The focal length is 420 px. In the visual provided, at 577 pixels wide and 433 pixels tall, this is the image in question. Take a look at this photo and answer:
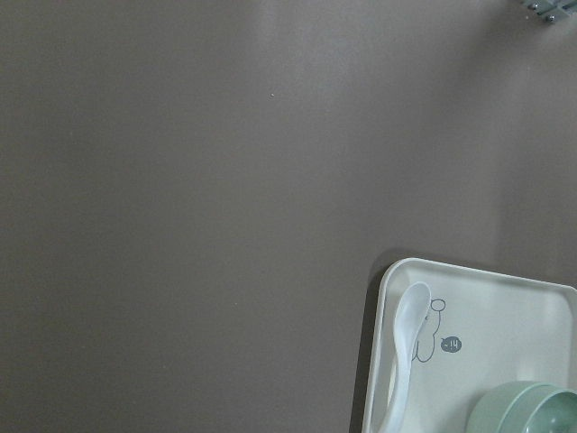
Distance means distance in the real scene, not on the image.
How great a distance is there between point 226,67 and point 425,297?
0.875ft

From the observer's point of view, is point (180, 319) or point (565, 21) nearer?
point (180, 319)

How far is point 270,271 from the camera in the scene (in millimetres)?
345

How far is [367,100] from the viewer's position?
39.4 cm

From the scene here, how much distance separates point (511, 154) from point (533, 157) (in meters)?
0.04

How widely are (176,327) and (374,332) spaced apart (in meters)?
0.17

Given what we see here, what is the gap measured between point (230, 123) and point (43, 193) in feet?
0.47

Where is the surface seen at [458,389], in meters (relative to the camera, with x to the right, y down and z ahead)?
(0.172, 0.173, 0.426)

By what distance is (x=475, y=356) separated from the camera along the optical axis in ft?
1.44

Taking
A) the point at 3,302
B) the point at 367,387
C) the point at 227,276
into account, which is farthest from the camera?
the point at 367,387

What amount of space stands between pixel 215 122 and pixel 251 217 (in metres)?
0.08

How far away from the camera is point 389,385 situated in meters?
0.38

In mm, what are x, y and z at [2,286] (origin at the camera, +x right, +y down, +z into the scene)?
(-182, 43, 266)

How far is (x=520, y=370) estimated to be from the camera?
46.6cm

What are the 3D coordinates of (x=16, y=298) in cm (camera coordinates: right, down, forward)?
(-17.5, 5.1, 26.9)

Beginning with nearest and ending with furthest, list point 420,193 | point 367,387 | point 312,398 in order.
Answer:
point 312,398 → point 367,387 → point 420,193

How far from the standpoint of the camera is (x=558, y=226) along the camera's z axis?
1.665 feet

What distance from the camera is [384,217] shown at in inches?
15.61

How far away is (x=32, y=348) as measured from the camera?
0.890 feet

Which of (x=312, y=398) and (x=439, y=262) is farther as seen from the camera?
(x=439, y=262)

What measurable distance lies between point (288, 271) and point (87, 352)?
0.16 m

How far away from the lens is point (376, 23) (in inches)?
15.84

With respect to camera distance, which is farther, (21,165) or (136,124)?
(136,124)
